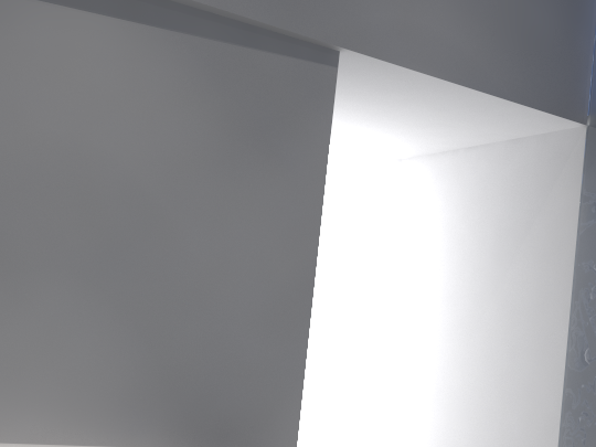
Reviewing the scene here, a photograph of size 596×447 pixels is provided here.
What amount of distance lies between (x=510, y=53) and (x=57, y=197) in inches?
57.7

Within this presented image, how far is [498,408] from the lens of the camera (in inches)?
131

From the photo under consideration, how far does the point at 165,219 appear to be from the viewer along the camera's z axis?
245cm

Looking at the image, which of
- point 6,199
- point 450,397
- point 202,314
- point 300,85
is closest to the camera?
point 6,199

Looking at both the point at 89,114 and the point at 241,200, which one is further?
the point at 241,200

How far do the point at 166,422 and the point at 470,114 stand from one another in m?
1.47

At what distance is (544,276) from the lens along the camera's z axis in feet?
10.6

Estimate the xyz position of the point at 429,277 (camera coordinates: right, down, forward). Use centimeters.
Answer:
(52, 21, 380)

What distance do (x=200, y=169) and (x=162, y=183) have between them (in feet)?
0.35

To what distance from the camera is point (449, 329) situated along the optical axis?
364 cm

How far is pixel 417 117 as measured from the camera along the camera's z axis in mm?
3358

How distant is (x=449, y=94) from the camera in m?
3.02

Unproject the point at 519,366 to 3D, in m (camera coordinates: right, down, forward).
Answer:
(0.75, 0.49, 3.27)

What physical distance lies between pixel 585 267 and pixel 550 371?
14.5 inches

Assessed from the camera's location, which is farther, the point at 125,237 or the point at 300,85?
the point at 300,85

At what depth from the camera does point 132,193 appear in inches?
95.2

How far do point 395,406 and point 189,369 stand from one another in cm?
159

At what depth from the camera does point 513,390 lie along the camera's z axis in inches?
129

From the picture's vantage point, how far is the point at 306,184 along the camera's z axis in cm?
265

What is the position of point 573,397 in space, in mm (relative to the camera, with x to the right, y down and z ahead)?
(867, 548, 3002)

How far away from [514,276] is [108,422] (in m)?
1.60

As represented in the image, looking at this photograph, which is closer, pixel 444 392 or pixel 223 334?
pixel 223 334

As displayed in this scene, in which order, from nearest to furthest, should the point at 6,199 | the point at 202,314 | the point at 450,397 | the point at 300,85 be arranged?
the point at 6,199, the point at 202,314, the point at 300,85, the point at 450,397
